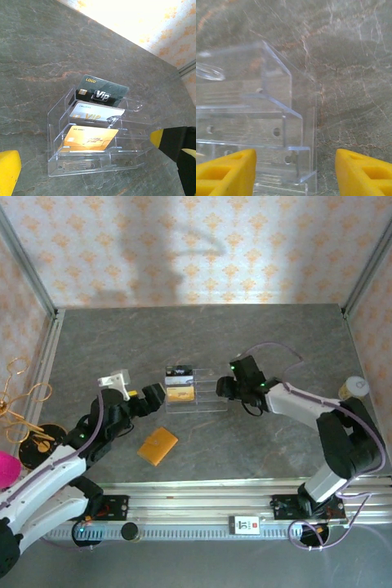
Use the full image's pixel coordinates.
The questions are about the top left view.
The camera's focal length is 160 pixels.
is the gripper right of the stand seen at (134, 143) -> no
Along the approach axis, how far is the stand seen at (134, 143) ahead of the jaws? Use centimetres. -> 22.5 centimetres in the pointing direction.
